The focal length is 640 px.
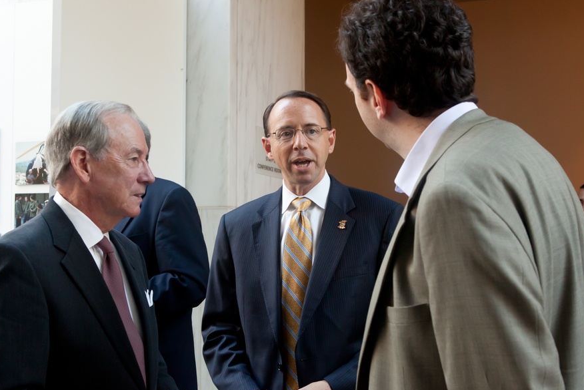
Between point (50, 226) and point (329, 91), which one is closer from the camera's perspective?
point (50, 226)

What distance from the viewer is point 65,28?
140 inches

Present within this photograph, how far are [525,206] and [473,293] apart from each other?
0.67 ft

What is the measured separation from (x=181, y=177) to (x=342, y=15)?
10.6ft

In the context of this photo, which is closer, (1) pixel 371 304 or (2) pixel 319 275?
(1) pixel 371 304

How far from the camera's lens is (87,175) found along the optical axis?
79.0 inches

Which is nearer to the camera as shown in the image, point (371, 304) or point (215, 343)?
point (371, 304)

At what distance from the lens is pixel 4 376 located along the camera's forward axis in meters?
1.62

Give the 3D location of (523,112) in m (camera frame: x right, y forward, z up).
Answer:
(3.35, 9.20, 1.19)

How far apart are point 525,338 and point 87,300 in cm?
125

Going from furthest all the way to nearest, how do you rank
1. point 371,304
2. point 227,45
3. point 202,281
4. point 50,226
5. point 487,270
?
point 227,45 → point 202,281 → point 50,226 → point 371,304 → point 487,270

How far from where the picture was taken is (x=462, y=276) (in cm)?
111

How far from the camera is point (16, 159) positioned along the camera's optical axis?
17.4ft

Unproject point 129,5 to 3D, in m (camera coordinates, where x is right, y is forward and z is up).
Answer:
(-1.07, 4.21, 1.25)

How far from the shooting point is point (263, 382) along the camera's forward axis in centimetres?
240

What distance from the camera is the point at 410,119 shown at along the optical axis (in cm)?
148

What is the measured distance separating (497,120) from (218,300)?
1571 millimetres

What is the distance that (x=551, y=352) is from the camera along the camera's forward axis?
3.64 feet

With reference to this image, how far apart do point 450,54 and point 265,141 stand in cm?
149

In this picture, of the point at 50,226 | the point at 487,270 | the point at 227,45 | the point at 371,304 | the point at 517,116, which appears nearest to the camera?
the point at 487,270

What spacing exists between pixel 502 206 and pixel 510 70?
8.83 meters

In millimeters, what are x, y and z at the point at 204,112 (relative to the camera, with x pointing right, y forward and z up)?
(-675, 4911, 634)

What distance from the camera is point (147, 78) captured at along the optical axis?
4449 millimetres
